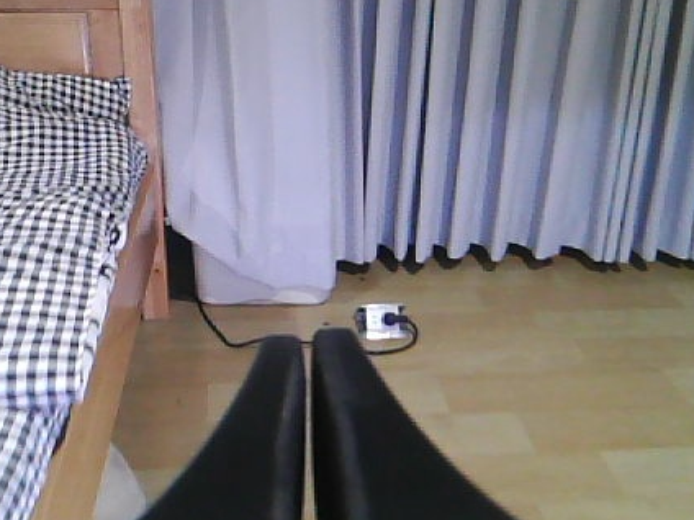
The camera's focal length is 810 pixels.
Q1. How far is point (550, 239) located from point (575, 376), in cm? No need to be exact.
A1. Close to 50 cm.

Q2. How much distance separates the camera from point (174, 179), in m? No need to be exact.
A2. 1.82 m, roughly.

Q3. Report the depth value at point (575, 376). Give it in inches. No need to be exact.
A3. The depth is 71 in.

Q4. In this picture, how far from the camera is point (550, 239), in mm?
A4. Point (550, 239) sits about 2204 mm away.

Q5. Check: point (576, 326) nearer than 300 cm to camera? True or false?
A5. true

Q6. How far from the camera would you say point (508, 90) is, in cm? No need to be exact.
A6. Maybe 202 cm.

